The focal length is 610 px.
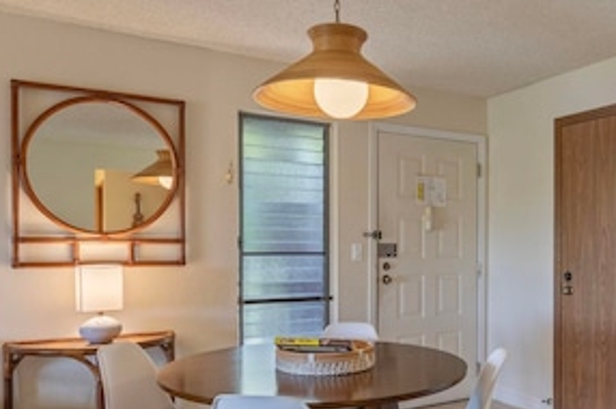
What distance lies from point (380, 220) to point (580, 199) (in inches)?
52.9

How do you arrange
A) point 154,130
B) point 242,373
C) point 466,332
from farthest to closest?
point 466,332 > point 154,130 > point 242,373

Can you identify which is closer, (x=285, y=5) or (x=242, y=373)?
(x=242, y=373)

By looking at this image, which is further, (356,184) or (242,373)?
(356,184)

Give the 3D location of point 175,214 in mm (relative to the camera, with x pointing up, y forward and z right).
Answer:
(-74, 3662, -716)

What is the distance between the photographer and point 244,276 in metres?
3.85

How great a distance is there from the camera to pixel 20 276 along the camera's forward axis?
3381 millimetres

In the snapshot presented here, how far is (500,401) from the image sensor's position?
169 inches

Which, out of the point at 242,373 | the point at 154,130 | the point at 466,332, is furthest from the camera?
the point at 466,332

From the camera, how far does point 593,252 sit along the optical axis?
11.7ft

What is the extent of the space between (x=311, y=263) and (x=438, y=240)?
100 cm

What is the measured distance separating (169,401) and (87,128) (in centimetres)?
162

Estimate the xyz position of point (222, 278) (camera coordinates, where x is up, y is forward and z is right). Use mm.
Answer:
(-456, 3735, -476)

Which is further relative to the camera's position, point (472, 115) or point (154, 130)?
point (472, 115)

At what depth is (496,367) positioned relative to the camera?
6.56ft

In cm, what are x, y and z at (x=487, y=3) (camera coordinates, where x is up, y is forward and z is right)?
(95, 290, 87)

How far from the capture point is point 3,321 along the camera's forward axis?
10.9 ft

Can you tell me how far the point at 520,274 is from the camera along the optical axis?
422 cm

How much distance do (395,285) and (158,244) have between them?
1.59 metres

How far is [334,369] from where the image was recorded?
6.86ft

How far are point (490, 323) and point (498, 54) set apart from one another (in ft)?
6.67

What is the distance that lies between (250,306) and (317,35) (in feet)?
7.10

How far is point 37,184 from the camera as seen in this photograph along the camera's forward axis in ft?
11.3
